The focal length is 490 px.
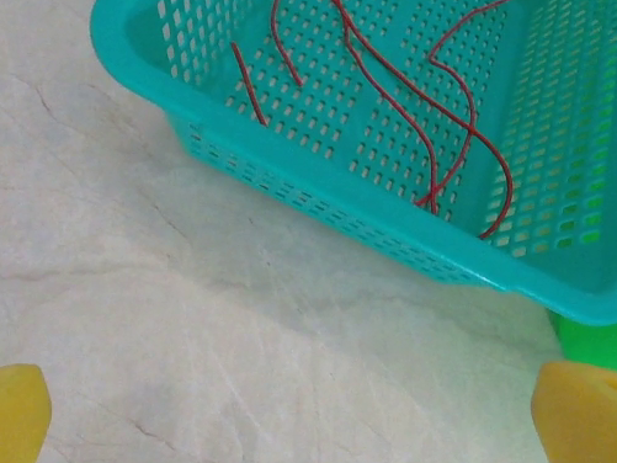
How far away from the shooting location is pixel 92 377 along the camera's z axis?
234mm

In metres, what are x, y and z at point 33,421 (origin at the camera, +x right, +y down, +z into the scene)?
(-0.051, 0.035, 0.089)

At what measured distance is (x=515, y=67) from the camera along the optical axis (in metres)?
0.39

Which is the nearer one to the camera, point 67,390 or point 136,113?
point 67,390

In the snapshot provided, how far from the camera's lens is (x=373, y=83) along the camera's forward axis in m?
0.34

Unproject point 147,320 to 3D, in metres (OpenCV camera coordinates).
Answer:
(-0.084, 0.046, 0.250)

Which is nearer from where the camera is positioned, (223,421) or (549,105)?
(223,421)

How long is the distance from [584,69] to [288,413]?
0.28m

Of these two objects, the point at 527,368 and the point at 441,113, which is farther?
the point at 441,113

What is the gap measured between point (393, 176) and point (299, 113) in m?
0.07

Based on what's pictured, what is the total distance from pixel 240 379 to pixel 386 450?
8.7 cm

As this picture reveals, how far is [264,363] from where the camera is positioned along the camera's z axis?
0.26 meters

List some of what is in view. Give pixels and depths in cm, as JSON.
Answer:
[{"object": "teal basket", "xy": [589, 292], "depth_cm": 21.4}]

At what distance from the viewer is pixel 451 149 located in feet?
1.12

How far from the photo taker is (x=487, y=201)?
12.91 inches

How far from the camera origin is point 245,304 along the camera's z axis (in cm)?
26.8

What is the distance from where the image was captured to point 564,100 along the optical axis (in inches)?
12.53

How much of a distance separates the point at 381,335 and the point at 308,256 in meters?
0.06
